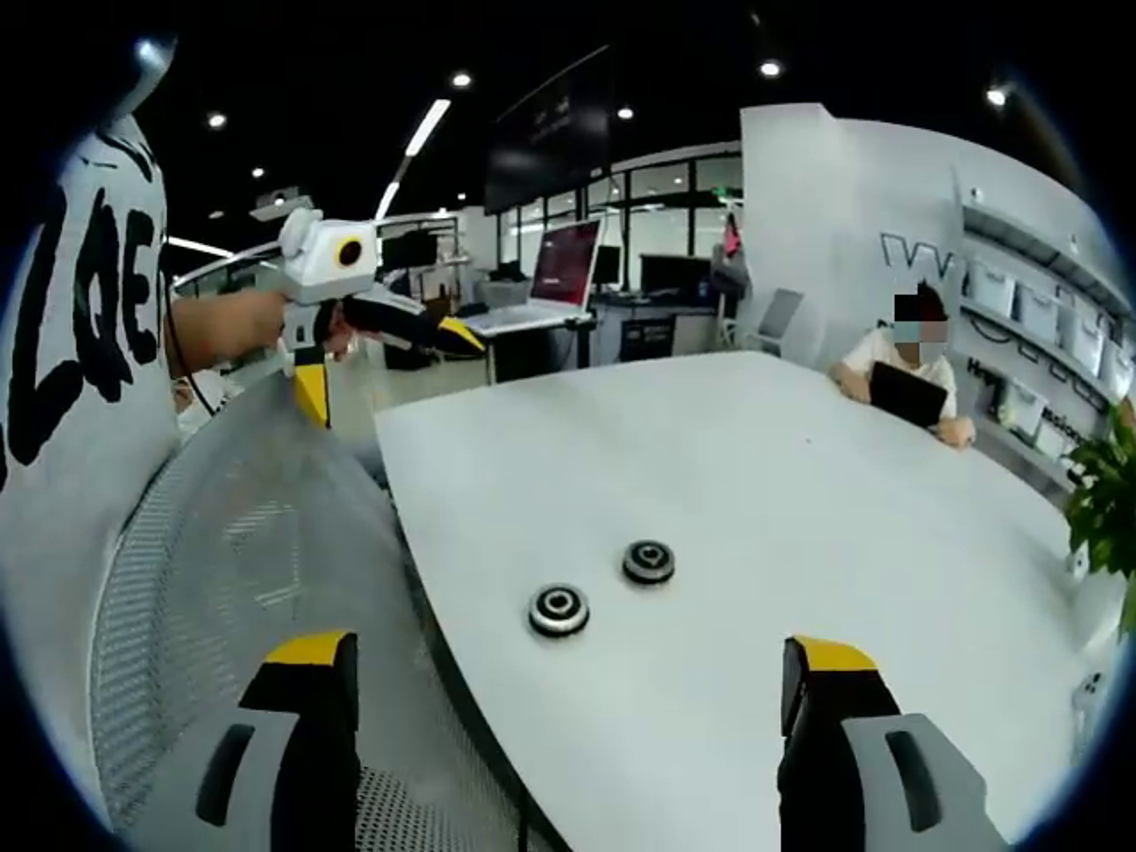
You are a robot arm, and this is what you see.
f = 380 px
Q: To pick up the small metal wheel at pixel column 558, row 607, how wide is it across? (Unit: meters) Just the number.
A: 0.041
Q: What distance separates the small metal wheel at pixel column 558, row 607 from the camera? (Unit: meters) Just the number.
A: 0.246
